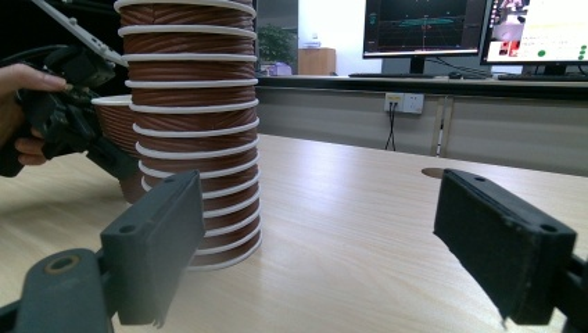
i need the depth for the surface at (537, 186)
0.383 meters
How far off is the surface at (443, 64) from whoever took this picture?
1.661 meters
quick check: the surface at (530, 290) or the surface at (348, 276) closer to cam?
the surface at (530, 290)
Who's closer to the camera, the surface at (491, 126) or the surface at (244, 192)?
the surface at (244, 192)
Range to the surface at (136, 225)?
0.067 meters
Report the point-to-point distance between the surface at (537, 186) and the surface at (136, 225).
0.470 meters
